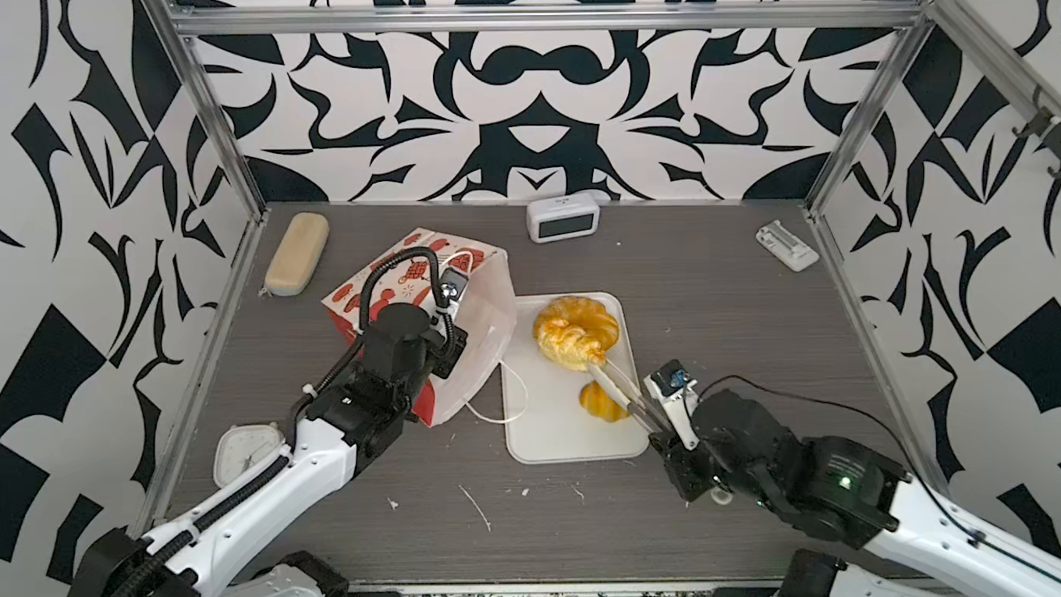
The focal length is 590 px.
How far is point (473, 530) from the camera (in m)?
0.829
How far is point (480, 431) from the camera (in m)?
0.911
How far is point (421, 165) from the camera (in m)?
1.203
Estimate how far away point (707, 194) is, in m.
1.270
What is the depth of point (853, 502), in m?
0.491
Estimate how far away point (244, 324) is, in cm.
108.5
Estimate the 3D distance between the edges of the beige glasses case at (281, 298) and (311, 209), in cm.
19.0
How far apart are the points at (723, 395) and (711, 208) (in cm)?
76.5
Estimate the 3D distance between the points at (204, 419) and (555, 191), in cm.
77.1
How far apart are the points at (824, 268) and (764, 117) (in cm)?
31.4
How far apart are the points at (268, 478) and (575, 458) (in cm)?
48.7
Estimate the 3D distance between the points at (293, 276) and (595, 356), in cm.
58.1
